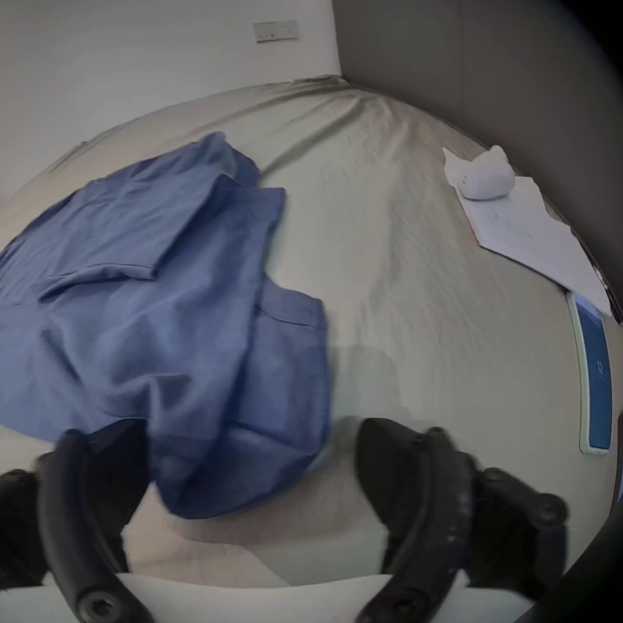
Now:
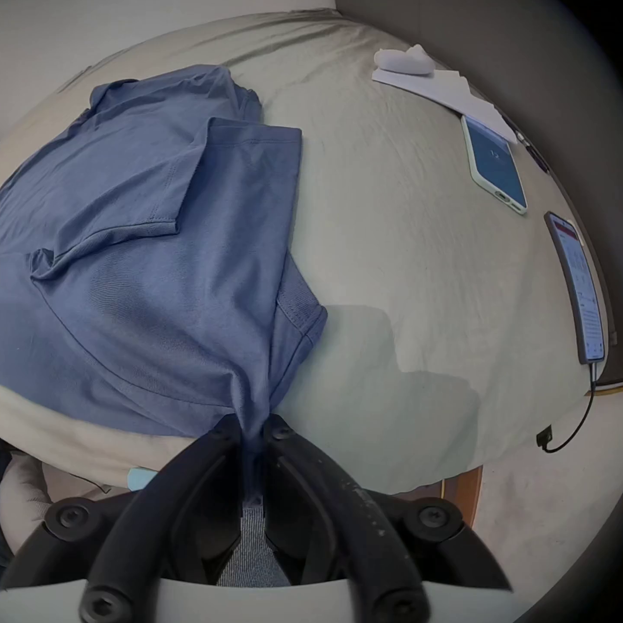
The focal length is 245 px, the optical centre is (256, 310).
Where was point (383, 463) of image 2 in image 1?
out of view
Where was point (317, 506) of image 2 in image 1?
on the gripper
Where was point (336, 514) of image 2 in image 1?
on the gripper
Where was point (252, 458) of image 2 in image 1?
moved
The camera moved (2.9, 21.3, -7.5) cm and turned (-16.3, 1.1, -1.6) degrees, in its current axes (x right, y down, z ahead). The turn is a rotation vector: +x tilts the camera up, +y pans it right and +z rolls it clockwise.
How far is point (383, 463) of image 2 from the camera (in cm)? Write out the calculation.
Same point in image 1: out of view, so can't triangulate
Depth by eye ≈ 11.8 cm
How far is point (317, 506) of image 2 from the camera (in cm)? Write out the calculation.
Same point in image 1: it moves with the camera, so can't triangulate
Depth by eye ≈ 4.9 cm
